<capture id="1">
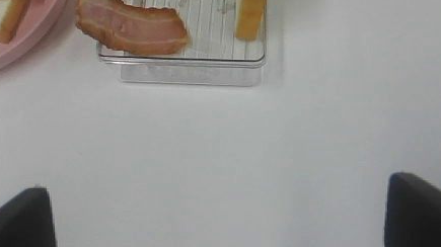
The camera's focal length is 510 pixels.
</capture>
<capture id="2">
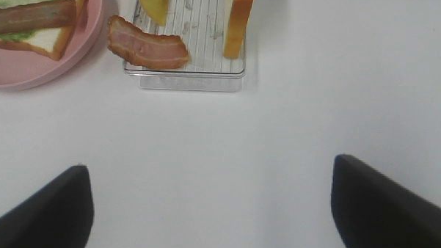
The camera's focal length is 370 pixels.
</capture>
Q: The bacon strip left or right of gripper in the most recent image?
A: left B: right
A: A
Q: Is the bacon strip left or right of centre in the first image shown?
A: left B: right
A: A
